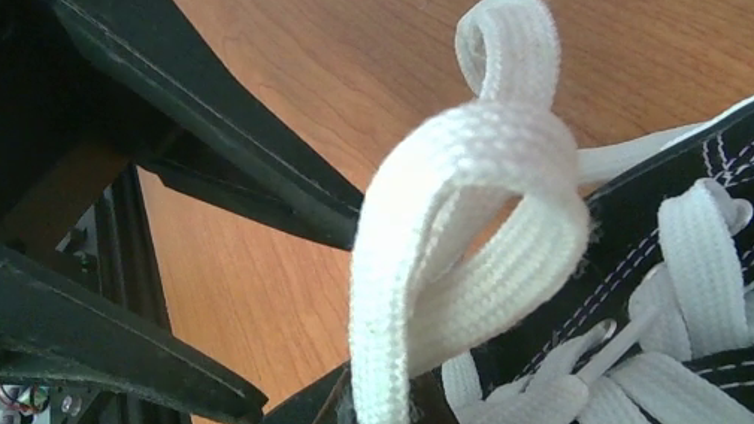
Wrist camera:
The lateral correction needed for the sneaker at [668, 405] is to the right.
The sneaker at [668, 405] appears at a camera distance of 9.2 centimeters.
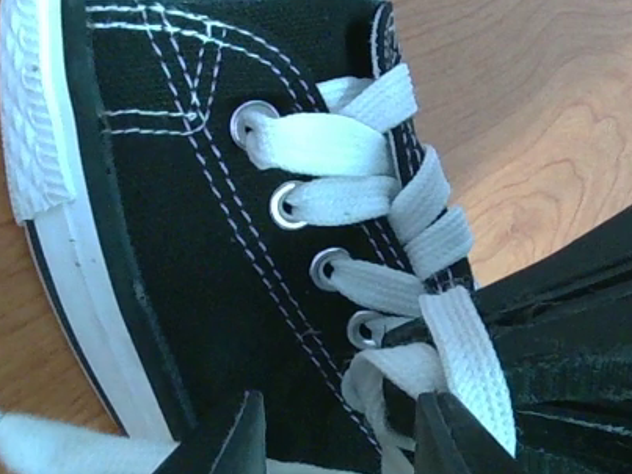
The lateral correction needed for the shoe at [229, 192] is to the left.
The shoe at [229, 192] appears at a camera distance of 11.3 centimeters.
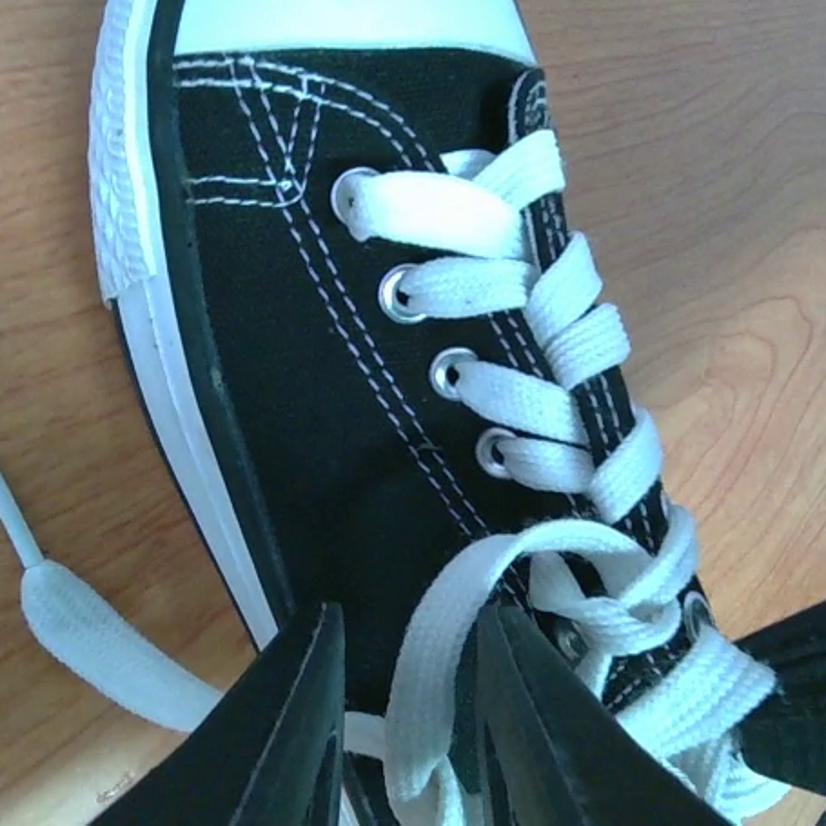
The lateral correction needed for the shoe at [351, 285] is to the left.
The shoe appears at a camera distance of 11.6 centimeters.
